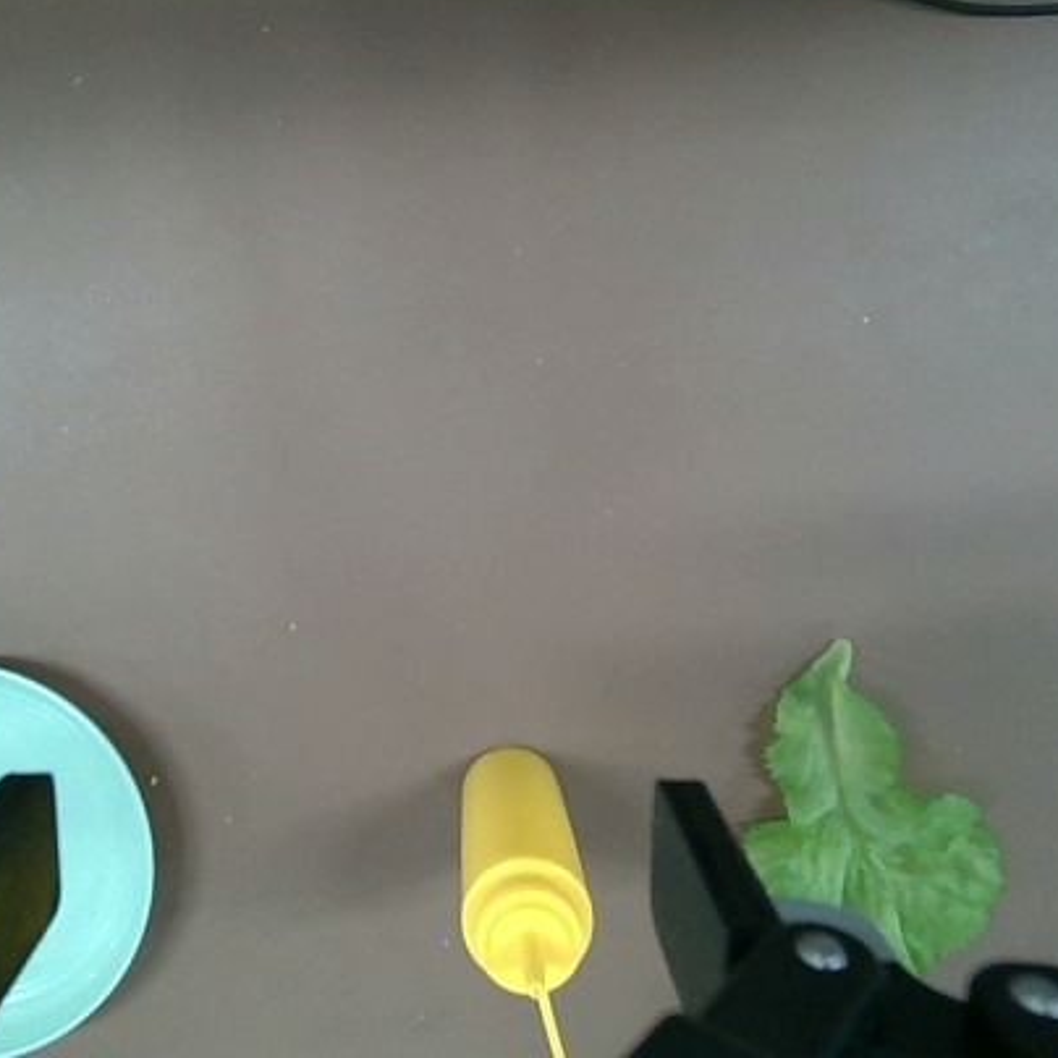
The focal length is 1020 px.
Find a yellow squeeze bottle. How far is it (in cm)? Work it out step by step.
Location: (525, 915)
Endpoints: (462, 902), (590, 902)
Apparent size = 590 - 462 = 128 px
Physical size ≈ 4.7 cm
Distance from the camera = focal length × physical size / apparent size = 1020 × 4.7 / 128 = 37.5 cm
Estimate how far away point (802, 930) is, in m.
0.11
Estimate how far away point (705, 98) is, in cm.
49.1
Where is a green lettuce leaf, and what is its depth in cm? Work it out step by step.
Location: (881, 849)
Endpoints: (776, 726), (950, 949)
Apparent size = √((950 - 776)² + (949 - 726)²) = 283 px
Physical size ≈ 13.6 cm
Distance from the camera = focal length × physical size / apparent size = 1020 × 13.6 / 283 = 49.0 cm
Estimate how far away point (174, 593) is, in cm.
50.6
